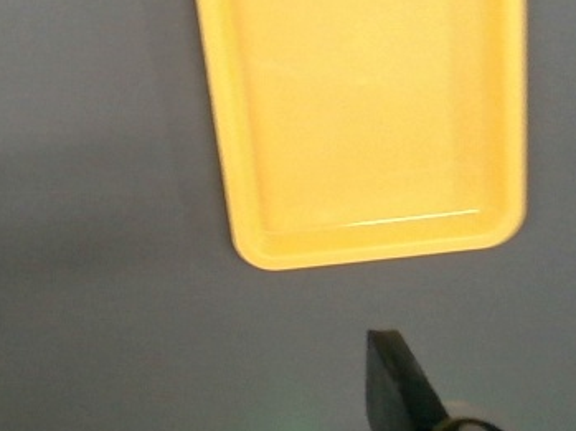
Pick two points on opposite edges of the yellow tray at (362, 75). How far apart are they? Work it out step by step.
Actual size ~ 27.3 cm
Edges: (210, 96), (527, 51)
Size in the image = sqrt((527 - 210)**2 + (96 - 51)**2) = 320 px
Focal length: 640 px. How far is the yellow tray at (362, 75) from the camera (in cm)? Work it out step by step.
Distance = focal length * actual size / size in the image = 640 * 27.3 / 320 = 54.6 cm
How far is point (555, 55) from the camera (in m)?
0.564
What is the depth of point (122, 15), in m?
0.576
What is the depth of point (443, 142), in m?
0.594
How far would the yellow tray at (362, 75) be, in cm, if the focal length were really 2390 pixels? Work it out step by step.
Distance = focal length * actual size / size in the image = 2390 * 27.3 / 320 = 203.9 cm
